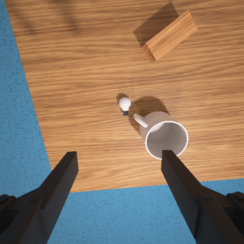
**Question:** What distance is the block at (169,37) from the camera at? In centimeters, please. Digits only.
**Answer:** 28.0

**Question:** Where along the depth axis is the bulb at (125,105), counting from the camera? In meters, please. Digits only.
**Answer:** 0.343

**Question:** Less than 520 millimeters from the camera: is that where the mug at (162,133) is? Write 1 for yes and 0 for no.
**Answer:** 1

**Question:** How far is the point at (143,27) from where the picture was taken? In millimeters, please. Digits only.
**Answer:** 320

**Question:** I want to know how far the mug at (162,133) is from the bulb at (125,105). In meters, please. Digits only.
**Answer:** 0.131

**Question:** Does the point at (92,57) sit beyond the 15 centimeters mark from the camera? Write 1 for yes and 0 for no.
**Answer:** 1

